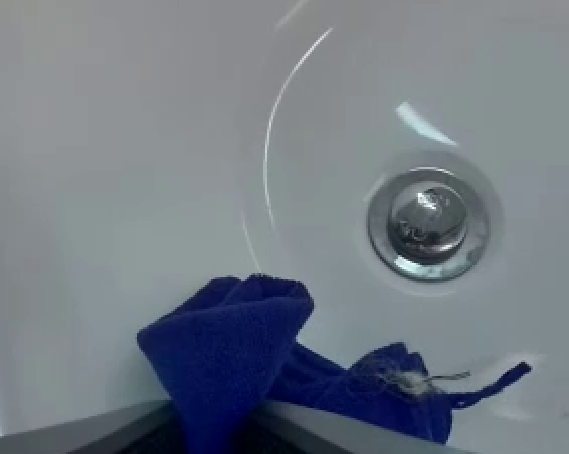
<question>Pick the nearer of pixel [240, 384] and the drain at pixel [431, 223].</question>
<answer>pixel [240, 384]</answer>
